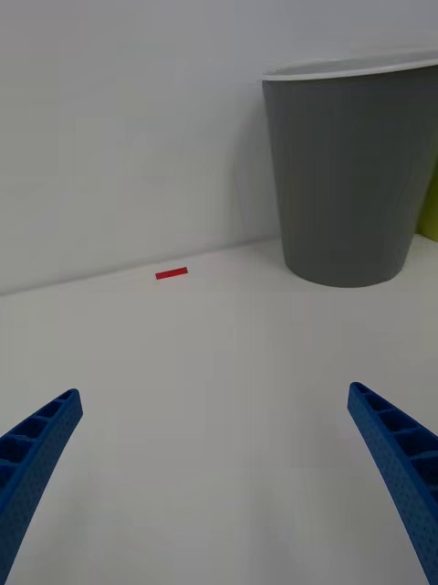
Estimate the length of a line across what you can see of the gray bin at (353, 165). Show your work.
Actual span ≈ 28.5 cm
Edge pixels: (349, 59), (371, 283)
Apparent span = √((371 - 349)² + (283 - 59)²) = 225 px
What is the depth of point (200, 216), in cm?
52.1
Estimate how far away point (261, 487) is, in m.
0.25
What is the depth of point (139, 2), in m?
0.38
